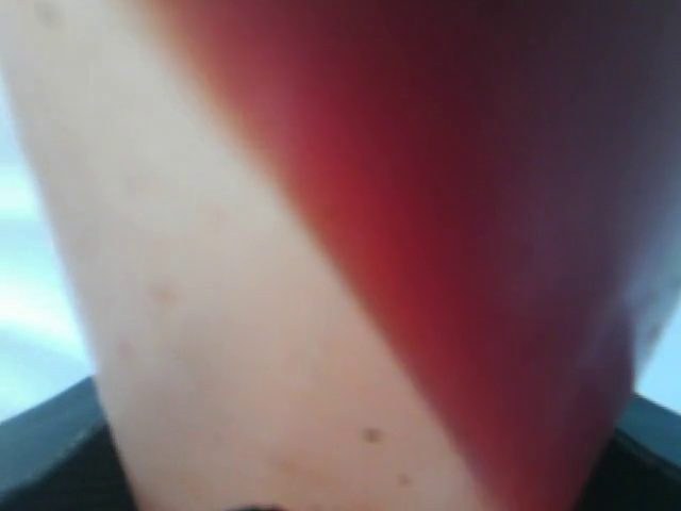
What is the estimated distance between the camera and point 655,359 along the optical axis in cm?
30.0

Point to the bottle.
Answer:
[352, 257]
